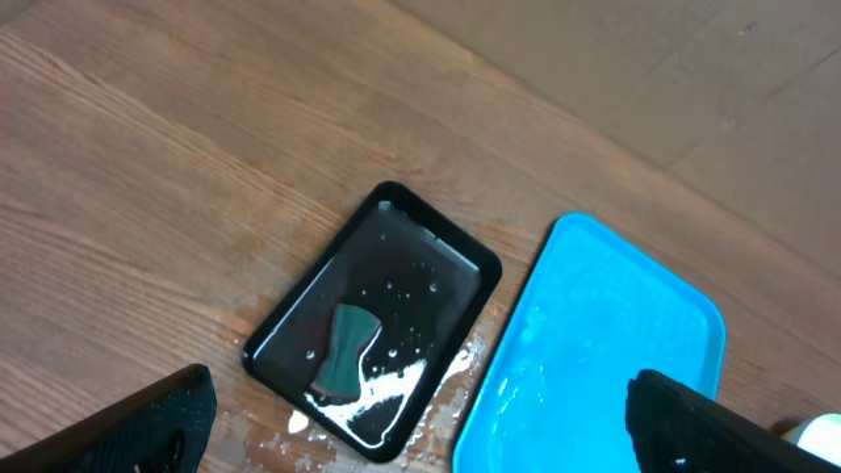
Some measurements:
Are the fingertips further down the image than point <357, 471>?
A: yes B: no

B: no

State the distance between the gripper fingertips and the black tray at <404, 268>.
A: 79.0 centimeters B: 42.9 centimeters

B: 42.9 centimeters

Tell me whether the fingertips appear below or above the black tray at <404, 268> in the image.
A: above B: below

B: below

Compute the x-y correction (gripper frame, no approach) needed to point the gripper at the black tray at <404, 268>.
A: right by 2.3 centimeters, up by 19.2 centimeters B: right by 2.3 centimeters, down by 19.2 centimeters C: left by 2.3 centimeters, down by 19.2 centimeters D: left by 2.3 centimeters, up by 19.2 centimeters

C: left by 2.3 centimeters, down by 19.2 centimeters

